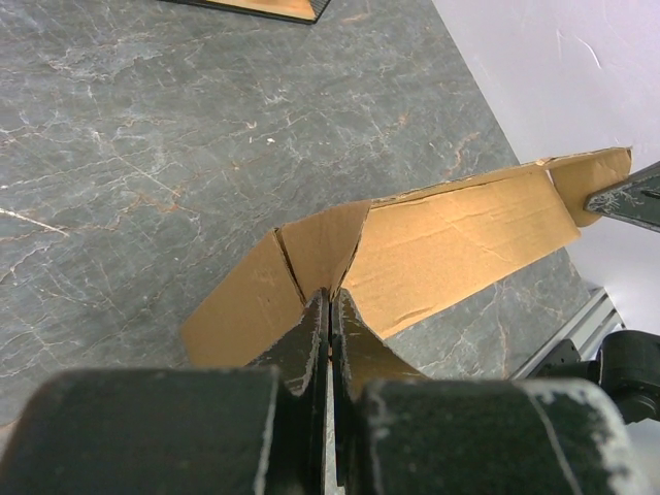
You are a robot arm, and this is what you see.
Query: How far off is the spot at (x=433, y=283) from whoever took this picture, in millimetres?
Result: approximately 205 millimetres
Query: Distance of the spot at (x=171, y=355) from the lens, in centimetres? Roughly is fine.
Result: approximately 29 centimetres
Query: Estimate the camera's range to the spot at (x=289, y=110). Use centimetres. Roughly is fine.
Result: approximately 45 centimetres
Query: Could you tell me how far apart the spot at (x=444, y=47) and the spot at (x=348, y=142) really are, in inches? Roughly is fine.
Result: approximately 15 inches
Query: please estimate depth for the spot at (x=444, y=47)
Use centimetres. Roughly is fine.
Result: approximately 73 centimetres
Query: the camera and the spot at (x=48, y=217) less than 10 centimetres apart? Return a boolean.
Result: false
